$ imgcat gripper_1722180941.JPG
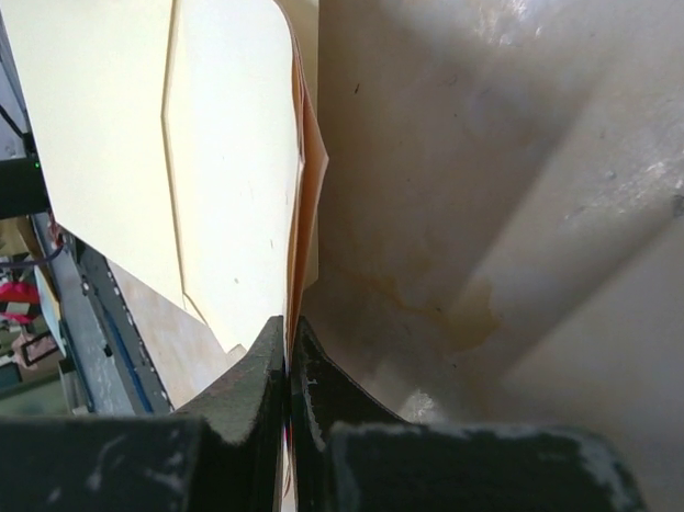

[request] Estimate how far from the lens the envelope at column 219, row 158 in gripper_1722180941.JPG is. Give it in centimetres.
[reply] 16.0 cm
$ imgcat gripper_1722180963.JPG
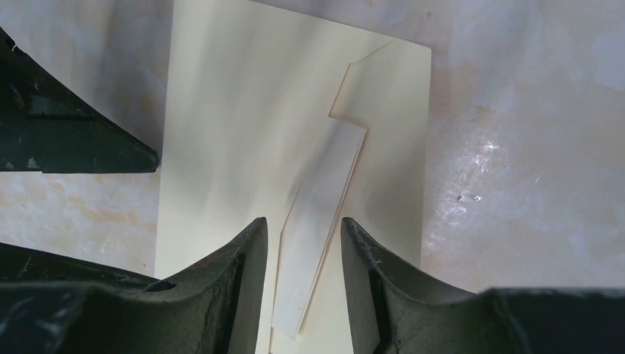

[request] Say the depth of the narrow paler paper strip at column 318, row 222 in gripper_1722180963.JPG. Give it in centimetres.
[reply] 17.3 cm
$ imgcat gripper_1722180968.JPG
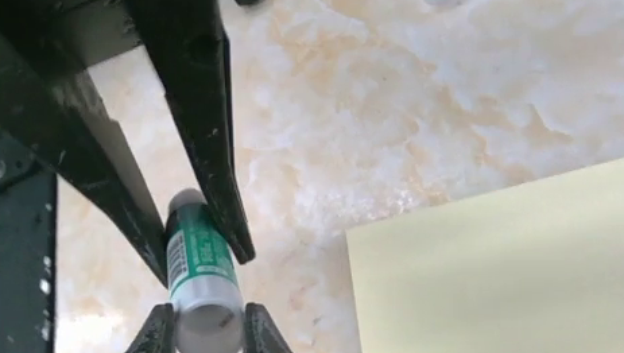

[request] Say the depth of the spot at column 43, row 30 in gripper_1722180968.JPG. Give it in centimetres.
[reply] 14.4 cm
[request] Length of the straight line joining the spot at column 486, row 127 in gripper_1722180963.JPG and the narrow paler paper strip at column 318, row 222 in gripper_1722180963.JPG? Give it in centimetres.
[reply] 9.3 cm
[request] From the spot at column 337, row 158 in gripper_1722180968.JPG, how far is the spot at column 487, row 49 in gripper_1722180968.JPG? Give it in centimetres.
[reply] 9.4 cm
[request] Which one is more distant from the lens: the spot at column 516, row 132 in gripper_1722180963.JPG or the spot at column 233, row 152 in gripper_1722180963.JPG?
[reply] the spot at column 233, row 152 in gripper_1722180963.JPG
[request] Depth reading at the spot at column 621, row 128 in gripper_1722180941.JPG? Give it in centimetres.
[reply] 7.4 cm
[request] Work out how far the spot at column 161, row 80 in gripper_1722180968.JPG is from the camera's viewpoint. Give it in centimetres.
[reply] 14.0 cm
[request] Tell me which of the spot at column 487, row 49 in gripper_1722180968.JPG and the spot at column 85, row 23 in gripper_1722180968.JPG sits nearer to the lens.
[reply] the spot at column 85, row 23 in gripper_1722180968.JPG
